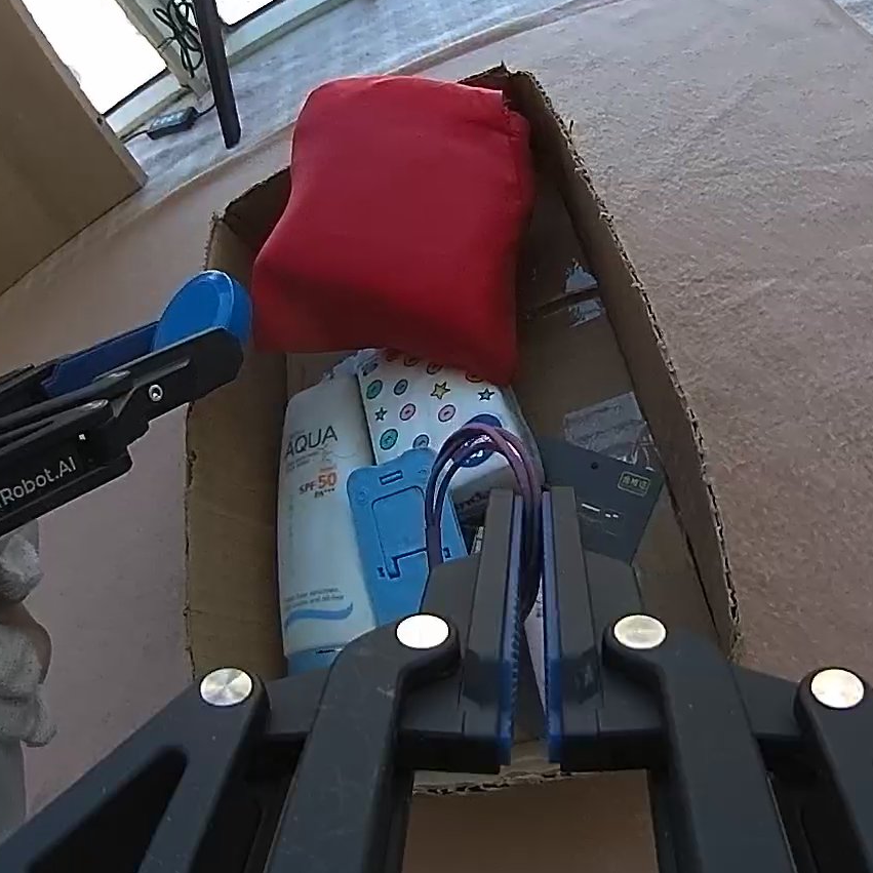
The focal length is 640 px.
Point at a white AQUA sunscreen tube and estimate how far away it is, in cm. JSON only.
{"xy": [324, 430], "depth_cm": 23.7}
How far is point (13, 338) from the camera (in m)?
0.448
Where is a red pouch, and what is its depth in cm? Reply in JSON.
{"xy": [393, 240], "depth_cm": 21.8}
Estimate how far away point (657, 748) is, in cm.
6.4
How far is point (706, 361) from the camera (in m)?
0.235
